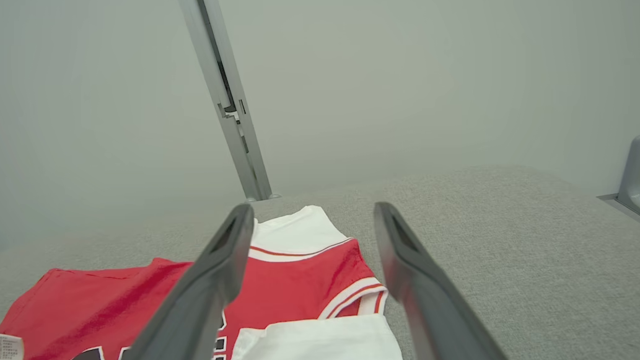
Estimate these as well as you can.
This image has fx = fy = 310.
1. The point at column 126, row 75: less than 50 centimeters from camera?
no
2. How far are the point at column 244, row 222 and the point at column 593, row 251 from each other?
Best guess: 35.1 centimeters.
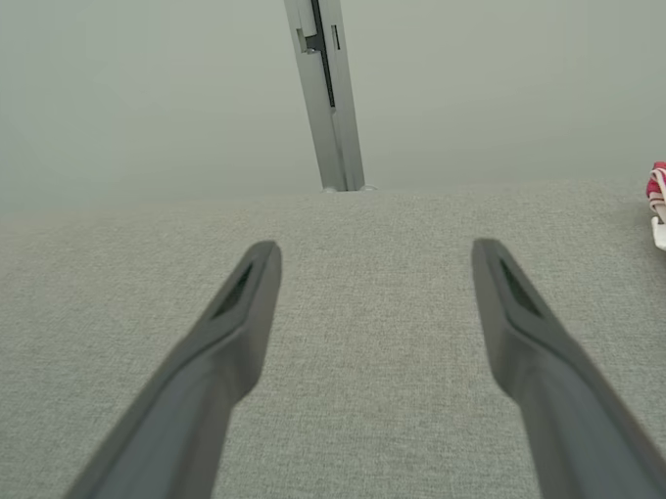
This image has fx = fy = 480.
3. The point at column 130, row 44: less than 30 centimeters from camera?
no
4. How far are the point at column 72, row 76 and the point at column 44, row 255 from each other?
Best guess: 49.3 centimeters.
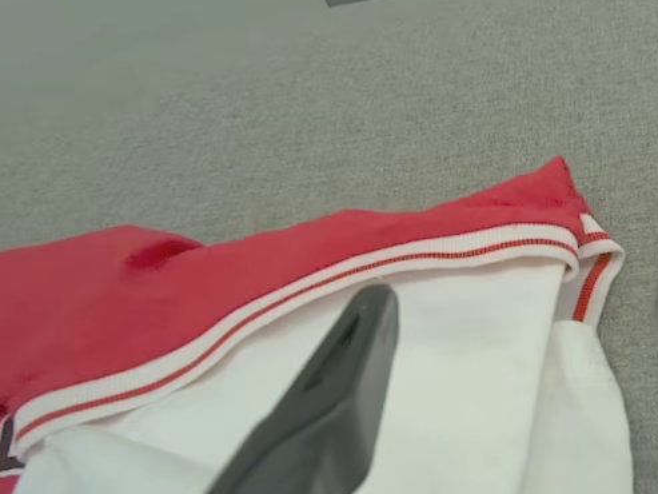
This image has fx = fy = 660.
5. The point at column 426, row 122: less than 20 centimeters from camera?
no
6. How far are the point at column 426, row 122 and the point at column 180, row 265 from each other?
Best guess: 11.4 centimeters.
